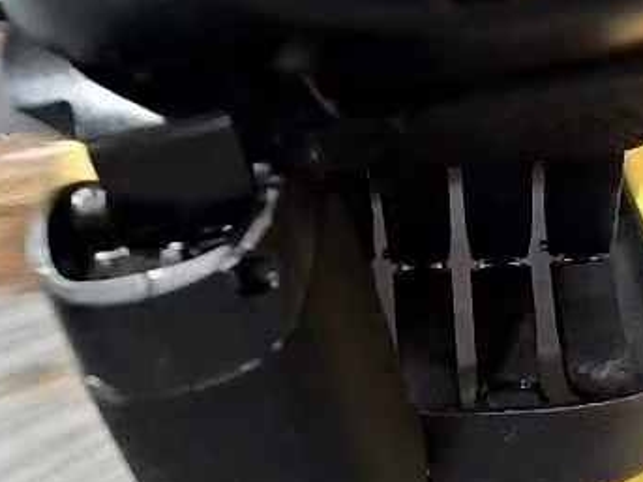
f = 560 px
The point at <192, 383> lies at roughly 6.3 centimeters from the camera.
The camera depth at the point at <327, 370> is 6.6 centimeters.
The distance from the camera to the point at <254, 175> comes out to 6.4 centimeters.
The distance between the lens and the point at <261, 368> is 6.3 centimeters.
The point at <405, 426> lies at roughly 7.5 centimeters from the camera.
